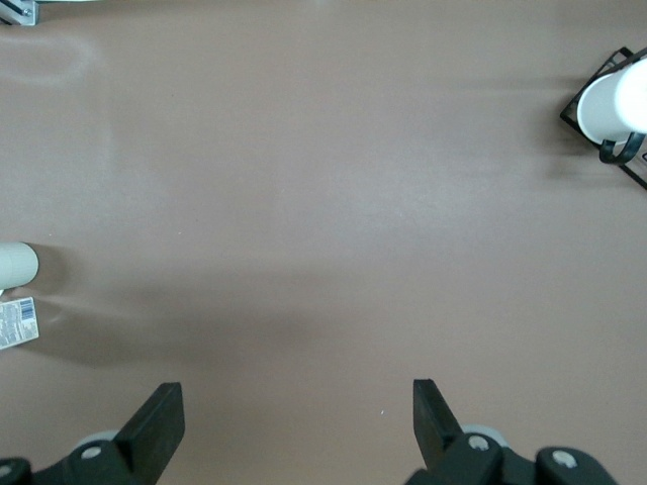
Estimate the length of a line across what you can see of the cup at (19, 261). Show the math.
True span ≈ 7.1 cm
Endpoints: (19, 243), (19, 286)
Span in pixels = 286 - 243 = 43 px
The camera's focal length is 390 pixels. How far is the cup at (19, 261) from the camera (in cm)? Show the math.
Distance from the camera = focal length * true span / span in pixels = 390 * 7.1 / 43 = 64.4 cm
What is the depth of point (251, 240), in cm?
63.9
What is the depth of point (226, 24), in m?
0.620
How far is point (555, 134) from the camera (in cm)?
59.7
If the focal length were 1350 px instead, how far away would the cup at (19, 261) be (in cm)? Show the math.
Distance from the camera = focal length * true span / span in pixels = 1350 * 7.1 / 43 = 222.9 cm
